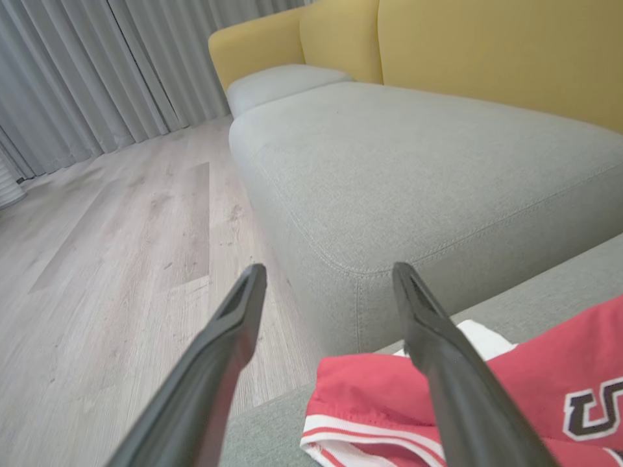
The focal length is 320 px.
**Checking: how far is the wooden floor at (74, 259) from my camera right now, in m? Round it. Just the number.**
1.3

**Which is at a greater distance from the camera, the point at (393, 69) or the point at (260, 26)?**
point at (260, 26)

**Which one is closer up, the point at (607, 154) or the point at (168, 206)?**
point at (607, 154)

**which one is more distant the point at (557, 423) or the point at (76, 175)**
point at (76, 175)

